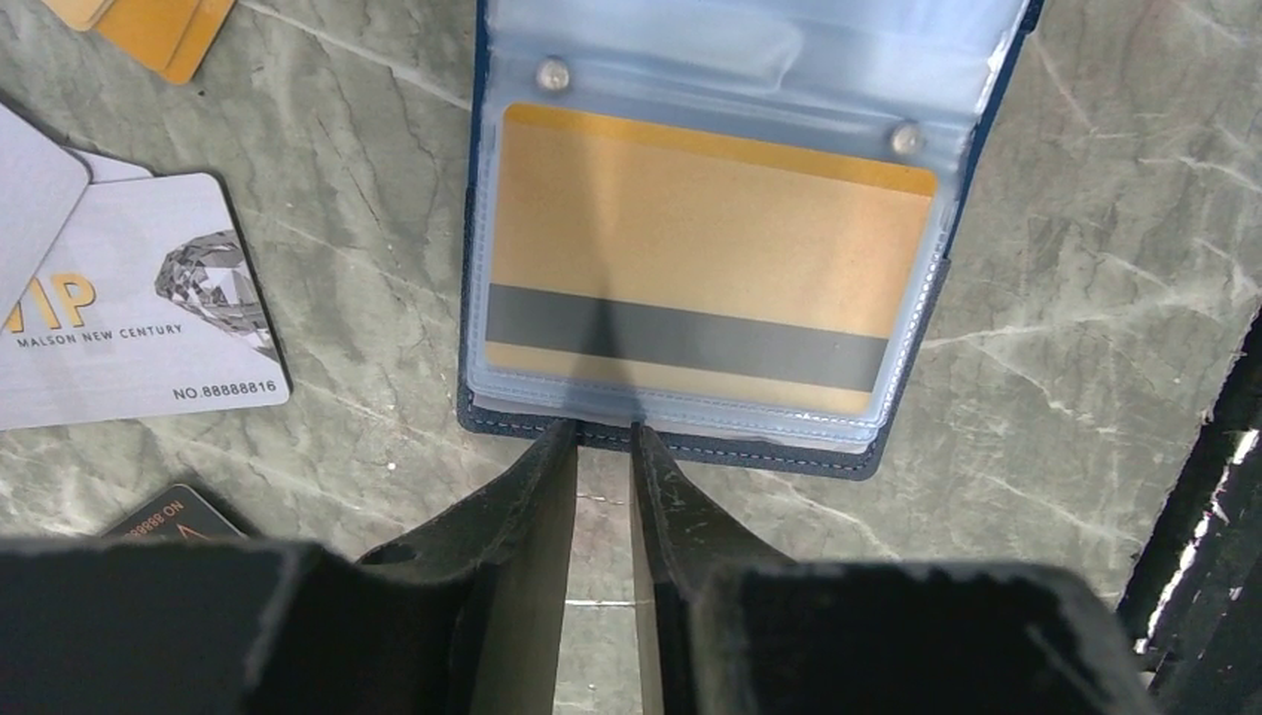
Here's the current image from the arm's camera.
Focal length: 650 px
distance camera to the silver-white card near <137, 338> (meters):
0.147
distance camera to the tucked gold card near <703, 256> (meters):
0.131
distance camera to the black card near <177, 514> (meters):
0.164
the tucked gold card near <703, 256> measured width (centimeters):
5.3
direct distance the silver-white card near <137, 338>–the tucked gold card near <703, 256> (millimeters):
130
